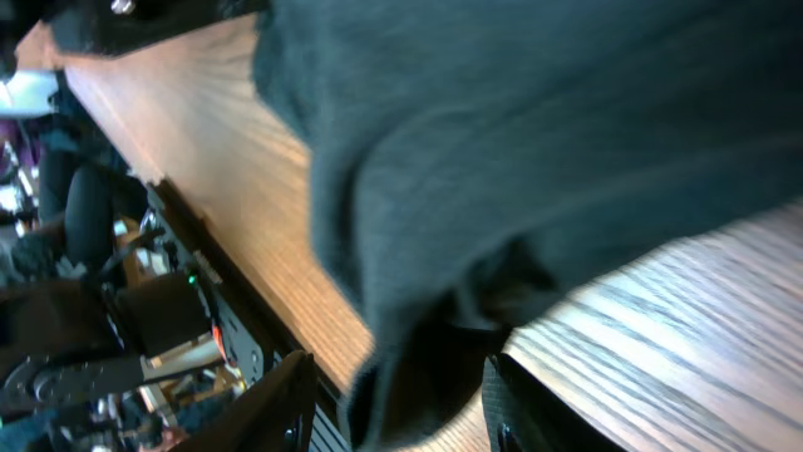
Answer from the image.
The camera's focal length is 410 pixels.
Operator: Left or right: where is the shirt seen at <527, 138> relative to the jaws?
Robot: Right.
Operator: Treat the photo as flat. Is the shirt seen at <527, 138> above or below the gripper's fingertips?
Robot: Above.
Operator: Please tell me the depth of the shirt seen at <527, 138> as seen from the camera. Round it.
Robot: 12 cm.
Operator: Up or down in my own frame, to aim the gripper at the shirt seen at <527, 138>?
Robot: Up.
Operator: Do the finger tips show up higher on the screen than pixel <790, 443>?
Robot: Yes.
